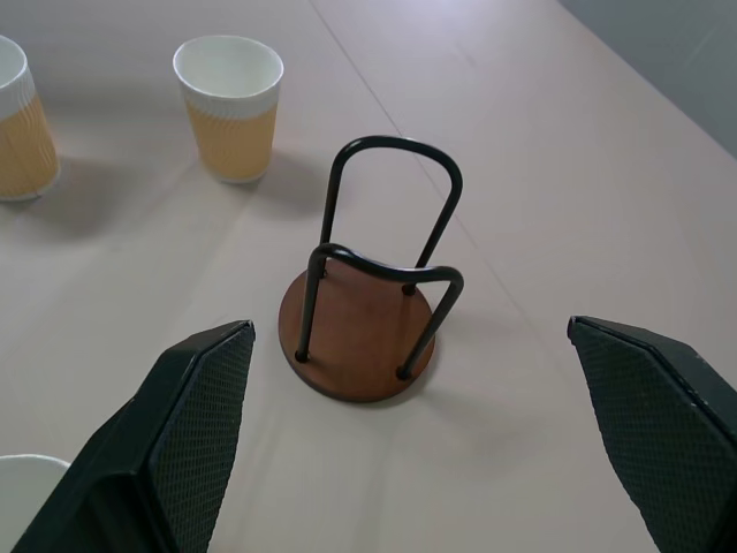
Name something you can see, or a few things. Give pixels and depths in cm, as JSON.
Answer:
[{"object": "holder", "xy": [363, 328], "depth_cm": 29.7}]

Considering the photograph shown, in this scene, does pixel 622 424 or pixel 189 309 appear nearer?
pixel 622 424

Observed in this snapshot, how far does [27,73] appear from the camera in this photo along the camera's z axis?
0.268 meters

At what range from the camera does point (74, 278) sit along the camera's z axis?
285 mm

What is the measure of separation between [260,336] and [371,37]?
40.4cm

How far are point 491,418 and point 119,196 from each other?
29.5 cm

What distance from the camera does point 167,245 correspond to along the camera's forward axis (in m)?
0.312

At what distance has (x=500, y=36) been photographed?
59.7cm

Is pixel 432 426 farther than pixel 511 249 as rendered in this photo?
No

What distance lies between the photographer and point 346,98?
0.448 meters

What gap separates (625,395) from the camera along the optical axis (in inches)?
3.25

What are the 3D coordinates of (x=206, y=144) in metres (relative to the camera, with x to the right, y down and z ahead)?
(-0.110, -0.099, 0.330)

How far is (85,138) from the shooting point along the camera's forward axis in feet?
1.152

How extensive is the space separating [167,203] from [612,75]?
0.584 metres

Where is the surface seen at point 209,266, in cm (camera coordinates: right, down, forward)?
(-10.1, -1.0, 31.0)

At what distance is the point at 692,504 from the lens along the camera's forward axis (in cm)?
6.6

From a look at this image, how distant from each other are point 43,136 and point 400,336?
0.264m

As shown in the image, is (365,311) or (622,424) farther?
(365,311)
